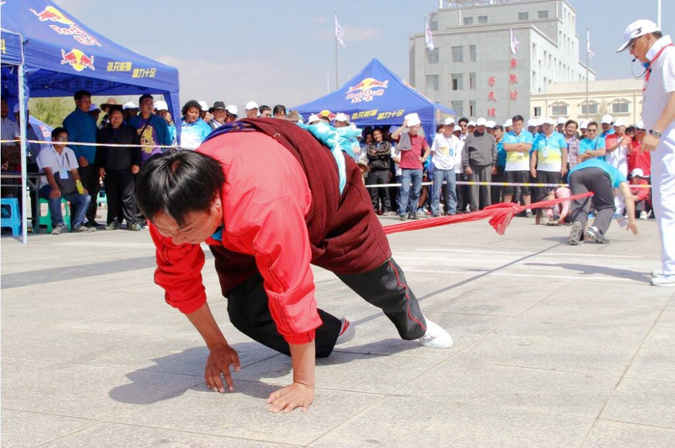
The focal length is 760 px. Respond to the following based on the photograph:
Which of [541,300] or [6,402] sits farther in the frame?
[541,300]

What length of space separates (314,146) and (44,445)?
4.79ft

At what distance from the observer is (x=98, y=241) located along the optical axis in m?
10.1

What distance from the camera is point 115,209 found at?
1225cm

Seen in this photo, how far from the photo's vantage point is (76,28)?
11.0 metres

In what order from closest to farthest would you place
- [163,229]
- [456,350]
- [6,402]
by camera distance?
[163,229] → [6,402] → [456,350]

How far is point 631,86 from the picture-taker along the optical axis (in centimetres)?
7681

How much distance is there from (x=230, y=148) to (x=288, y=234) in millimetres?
418

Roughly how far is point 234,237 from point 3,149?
995 centimetres

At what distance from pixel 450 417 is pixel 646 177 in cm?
1269

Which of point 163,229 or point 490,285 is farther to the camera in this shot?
point 490,285

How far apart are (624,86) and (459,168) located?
2686 inches

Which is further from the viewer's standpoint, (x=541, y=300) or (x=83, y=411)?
(x=541, y=300)

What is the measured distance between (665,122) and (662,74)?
0.38 meters

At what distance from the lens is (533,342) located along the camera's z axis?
403 centimetres

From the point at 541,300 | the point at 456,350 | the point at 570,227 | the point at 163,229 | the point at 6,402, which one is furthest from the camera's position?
the point at 570,227

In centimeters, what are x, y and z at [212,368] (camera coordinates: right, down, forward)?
(-54, 62, 327)

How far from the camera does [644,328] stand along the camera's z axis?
14.3 feet

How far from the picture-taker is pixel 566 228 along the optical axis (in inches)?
480

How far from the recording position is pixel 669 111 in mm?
5828

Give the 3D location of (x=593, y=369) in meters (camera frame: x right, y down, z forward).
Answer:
(1.17, 0.66, 3.47)

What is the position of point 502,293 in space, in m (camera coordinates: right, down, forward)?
(1.22, 0.52, 5.64)

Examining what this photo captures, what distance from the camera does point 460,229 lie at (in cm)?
1205
